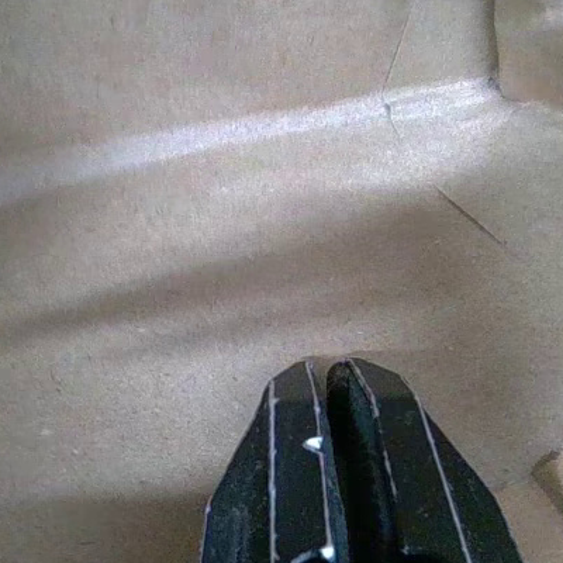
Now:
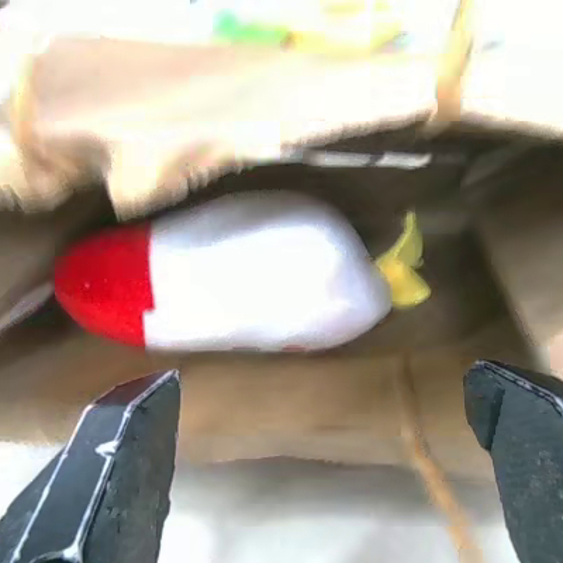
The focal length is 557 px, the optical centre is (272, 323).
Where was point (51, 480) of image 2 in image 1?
on the gripper
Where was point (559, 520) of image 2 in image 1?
on the gripper
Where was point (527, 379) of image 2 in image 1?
on the gripper
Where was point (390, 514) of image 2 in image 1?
out of view
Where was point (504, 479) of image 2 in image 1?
on the gripper
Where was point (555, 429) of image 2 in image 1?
on the gripper
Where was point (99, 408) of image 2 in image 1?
on the gripper
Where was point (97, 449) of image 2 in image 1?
on the gripper
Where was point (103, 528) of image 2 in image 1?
on the gripper
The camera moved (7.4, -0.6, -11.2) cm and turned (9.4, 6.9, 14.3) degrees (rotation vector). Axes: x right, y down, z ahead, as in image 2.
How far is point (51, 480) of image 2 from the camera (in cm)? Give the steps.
Match in image 1: it moves with the camera, so can't triangulate
Estimated depth ≈ 6.6 cm
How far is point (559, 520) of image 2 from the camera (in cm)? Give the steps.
Match in image 1: it moves with the camera, so can't triangulate
Estimated depth ≈ 7.1 cm
